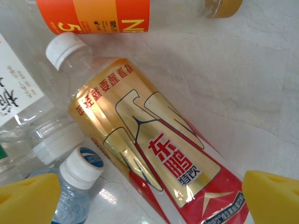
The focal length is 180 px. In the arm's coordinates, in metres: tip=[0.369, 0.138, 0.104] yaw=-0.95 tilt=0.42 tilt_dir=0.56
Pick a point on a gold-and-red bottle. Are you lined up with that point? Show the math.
Gold-and-red bottle: pixel (154, 154)
Where the gripper would land: (149, 165)
Offset right in the image ≈ 0.004 m
Offset up in the image ≈ 0.007 m
Image right, in the arm's axes = (cos(yaw), sin(yaw)) = (cos(-0.95), sin(-0.95)) = (0.582, -0.813)
Image up, in the arm's axes = (-sin(yaw), cos(yaw)) = (0.813, 0.582)
Move = offset right × image right + offset up × image up = 0.004 × (0.582, -0.813) + 0.007 × (0.813, 0.582) = (0.008, 0.001) m
Target = tip + move = (0.369, 0.138) + (0.008, 0.001) = (0.377, 0.139) m
Length of the move = √(0.008² + 0.001²) = 0.008 m
Lined up (within 0.02 m)? 0.008 < 0.02, so yes
